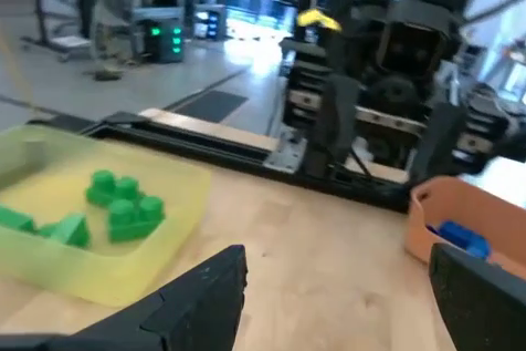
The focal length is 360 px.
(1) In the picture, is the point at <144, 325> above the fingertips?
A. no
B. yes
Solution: A.
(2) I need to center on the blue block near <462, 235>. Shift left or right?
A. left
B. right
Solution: B.
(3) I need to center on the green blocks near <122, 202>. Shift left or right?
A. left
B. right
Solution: A.
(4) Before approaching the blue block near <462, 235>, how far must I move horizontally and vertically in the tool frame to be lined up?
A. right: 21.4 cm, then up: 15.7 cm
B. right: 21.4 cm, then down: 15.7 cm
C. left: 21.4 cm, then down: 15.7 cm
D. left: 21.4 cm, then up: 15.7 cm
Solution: B.
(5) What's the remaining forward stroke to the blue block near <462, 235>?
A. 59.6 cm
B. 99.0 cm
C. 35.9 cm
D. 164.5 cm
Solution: C.
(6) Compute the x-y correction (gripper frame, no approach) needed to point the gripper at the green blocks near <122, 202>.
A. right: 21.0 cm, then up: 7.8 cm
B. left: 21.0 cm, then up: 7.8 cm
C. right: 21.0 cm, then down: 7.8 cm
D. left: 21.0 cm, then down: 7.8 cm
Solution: D.
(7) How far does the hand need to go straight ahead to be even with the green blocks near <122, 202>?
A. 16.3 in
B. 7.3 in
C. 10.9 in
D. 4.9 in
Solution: C.
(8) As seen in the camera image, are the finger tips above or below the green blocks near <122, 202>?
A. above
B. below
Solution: B.
